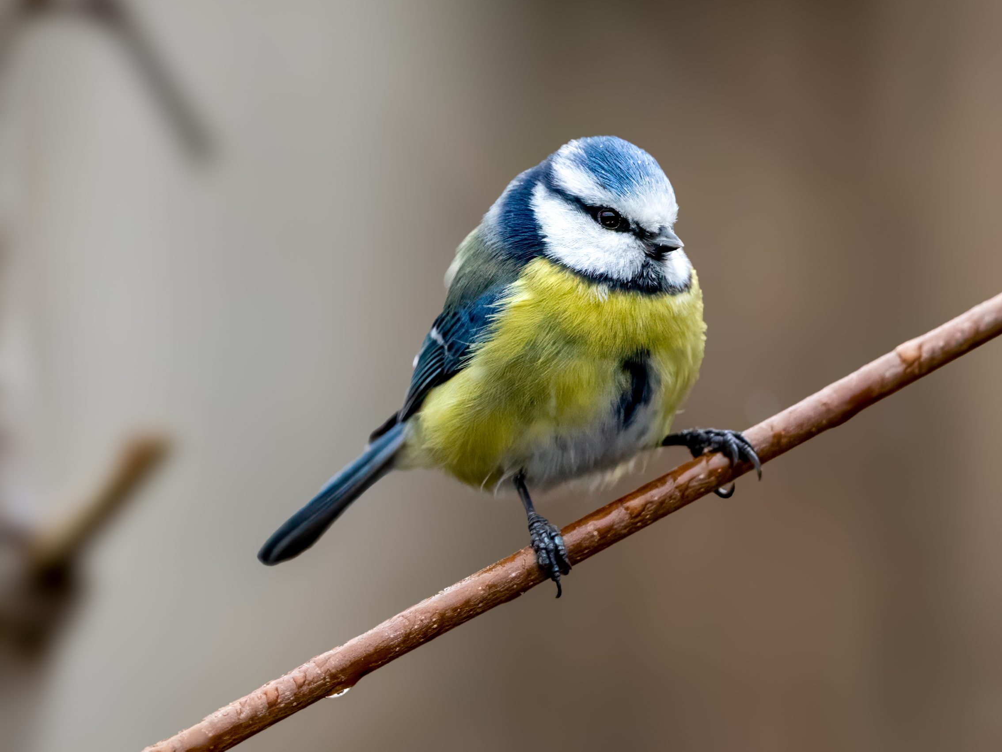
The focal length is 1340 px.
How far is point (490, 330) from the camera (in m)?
0.233
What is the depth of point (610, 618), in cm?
31.9
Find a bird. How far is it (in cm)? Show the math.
Pixel: (546, 347)
Endpoints: (271, 564), (672, 188)
Size in pixels = √((672 - 271)² + (564 - 188)²) = 550 px
Real size ≈ 9.5 cm
Distance from the camera = focal length · real size / size in pixels = 1340 · 9.5 / 550 = 23.1 cm
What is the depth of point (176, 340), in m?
0.316
